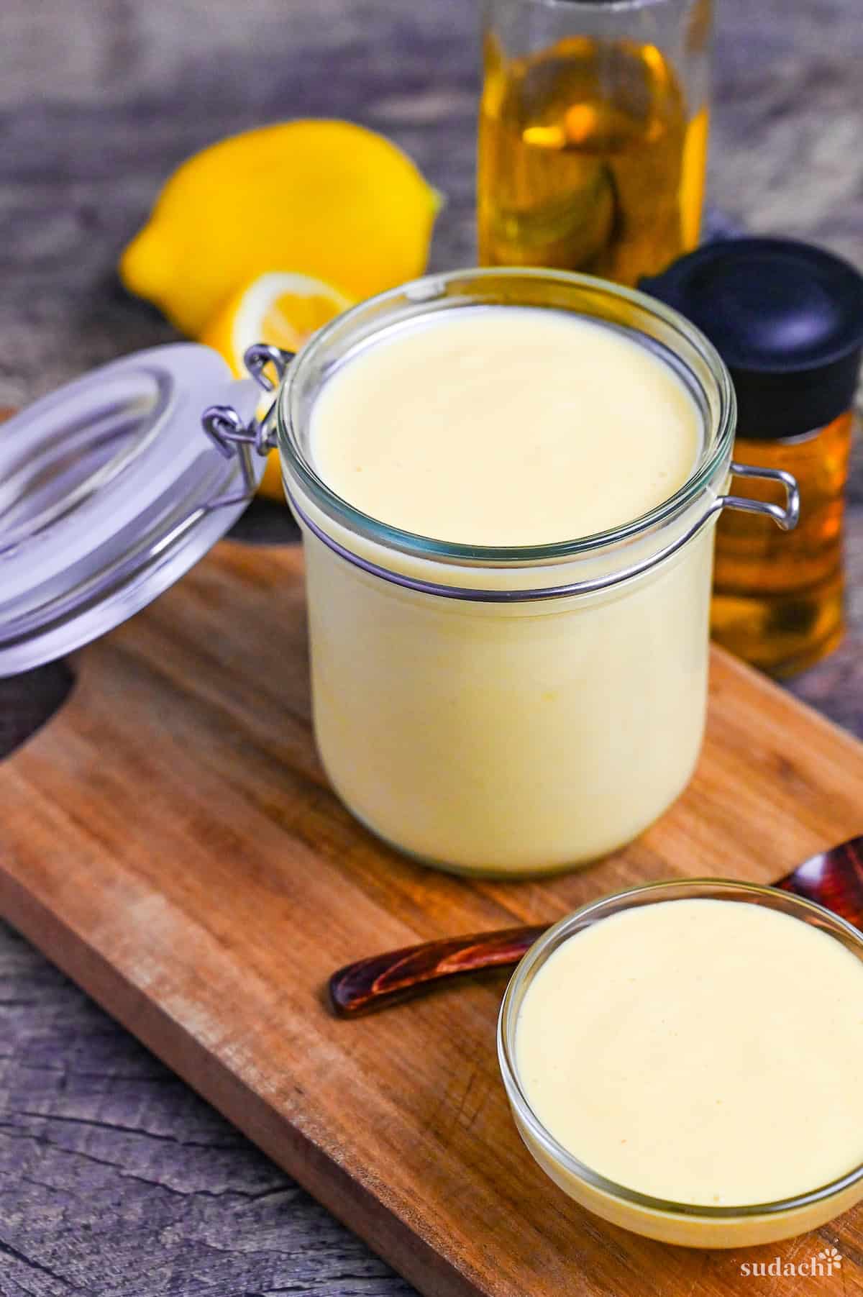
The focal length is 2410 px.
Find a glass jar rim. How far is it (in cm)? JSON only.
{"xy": [500, 554], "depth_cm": 47.7}
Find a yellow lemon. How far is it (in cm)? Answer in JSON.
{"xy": [282, 219], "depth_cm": 71.2}
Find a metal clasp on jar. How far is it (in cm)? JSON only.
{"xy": [250, 431], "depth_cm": 53.2}
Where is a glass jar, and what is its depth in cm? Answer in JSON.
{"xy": [510, 631], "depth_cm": 49.6}
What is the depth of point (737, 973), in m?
0.494
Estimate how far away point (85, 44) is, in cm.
89.8
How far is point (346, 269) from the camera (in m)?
0.711
